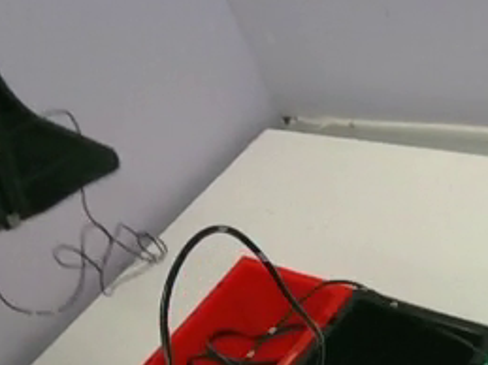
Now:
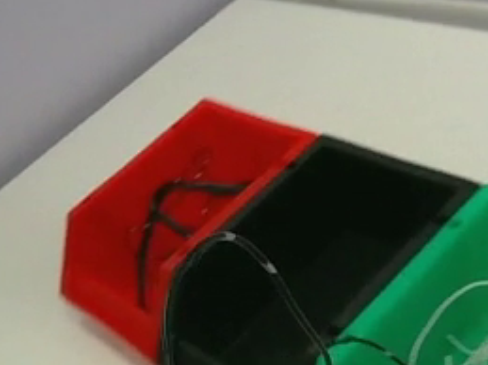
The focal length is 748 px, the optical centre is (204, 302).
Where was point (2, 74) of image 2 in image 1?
[55, 236]
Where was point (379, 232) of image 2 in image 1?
out of view
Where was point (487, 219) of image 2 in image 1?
out of view
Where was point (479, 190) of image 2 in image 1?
out of view
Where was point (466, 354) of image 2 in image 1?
out of view
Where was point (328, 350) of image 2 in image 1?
out of view
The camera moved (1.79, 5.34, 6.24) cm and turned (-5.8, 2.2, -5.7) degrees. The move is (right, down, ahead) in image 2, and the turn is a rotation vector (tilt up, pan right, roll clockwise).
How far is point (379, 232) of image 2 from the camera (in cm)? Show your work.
In image 1: out of view, so can't triangulate
Depth: about 49.3 cm
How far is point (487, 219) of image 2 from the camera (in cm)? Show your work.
In image 1: out of view, so can't triangulate
Depth: about 39.4 cm
